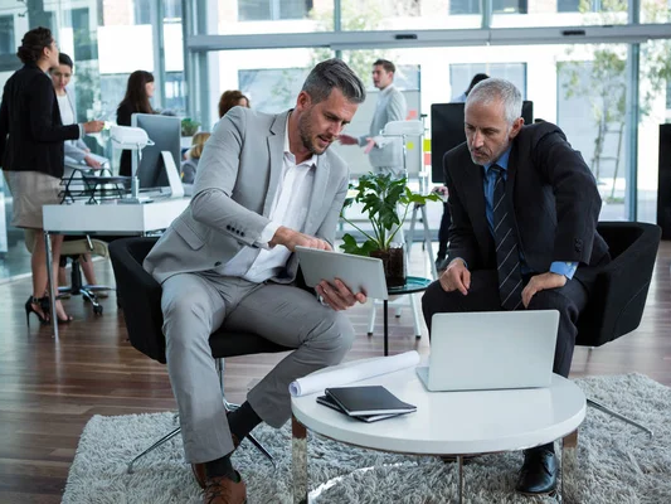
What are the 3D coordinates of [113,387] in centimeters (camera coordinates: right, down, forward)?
(-99, 61, 362)

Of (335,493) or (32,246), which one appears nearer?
(335,493)

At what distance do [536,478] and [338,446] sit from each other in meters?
0.69

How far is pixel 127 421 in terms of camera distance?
309 centimetres

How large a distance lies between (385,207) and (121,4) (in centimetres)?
656

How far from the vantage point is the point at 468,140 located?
9.01ft

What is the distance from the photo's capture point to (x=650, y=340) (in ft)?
14.3

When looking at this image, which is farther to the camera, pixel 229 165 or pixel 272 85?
pixel 272 85

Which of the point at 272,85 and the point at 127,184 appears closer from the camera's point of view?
the point at 127,184

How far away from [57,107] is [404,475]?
3371 mm

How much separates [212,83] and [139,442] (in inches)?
303

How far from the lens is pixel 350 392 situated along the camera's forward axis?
1.89 m

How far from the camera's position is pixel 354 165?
950 centimetres

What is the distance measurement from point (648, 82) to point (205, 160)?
8.23 metres

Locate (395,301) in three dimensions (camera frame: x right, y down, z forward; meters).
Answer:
(0.39, 0.32, 5.18)

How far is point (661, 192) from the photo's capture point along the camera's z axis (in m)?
9.00

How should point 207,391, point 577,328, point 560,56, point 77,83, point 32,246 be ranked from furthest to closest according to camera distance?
point 560,56, point 77,83, point 32,246, point 577,328, point 207,391

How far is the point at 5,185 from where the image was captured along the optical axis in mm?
6878

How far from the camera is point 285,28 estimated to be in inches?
381

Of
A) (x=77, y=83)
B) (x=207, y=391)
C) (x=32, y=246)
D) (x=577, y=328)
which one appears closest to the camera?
(x=207, y=391)

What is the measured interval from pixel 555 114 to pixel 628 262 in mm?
7472

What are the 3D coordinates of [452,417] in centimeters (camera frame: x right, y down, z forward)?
(26, 37, 179)

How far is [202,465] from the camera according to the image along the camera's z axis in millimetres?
2381
